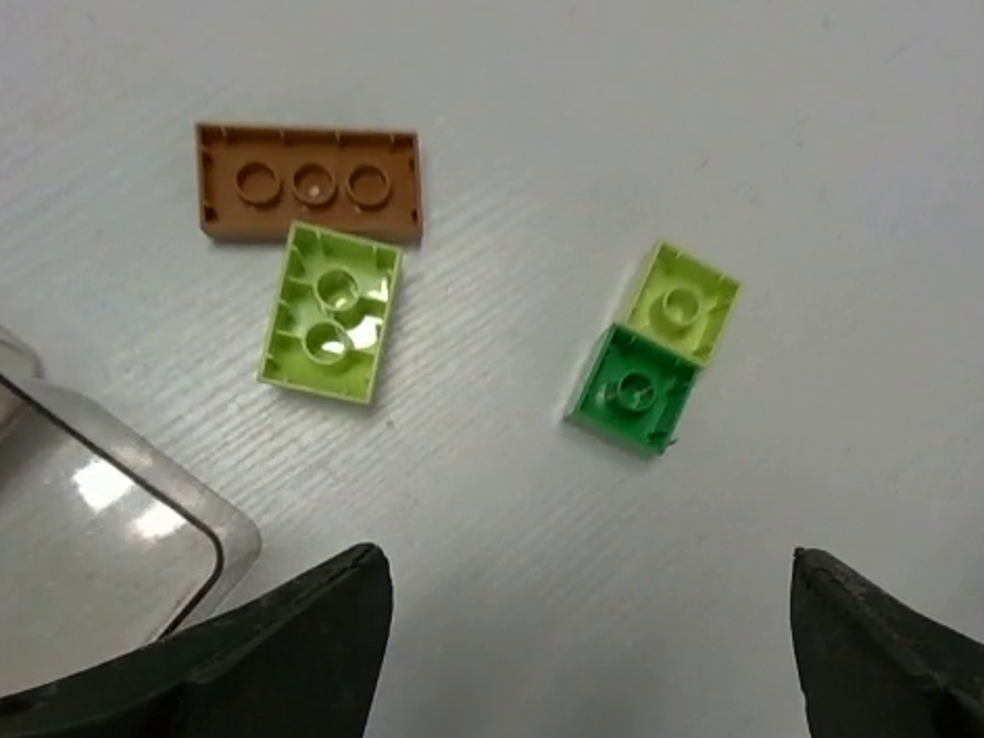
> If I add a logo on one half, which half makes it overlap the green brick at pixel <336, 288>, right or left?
left
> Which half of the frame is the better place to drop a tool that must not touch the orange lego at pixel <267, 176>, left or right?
right
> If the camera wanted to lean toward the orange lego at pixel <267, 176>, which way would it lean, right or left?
left
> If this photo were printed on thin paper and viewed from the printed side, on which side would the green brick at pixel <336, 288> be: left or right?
left
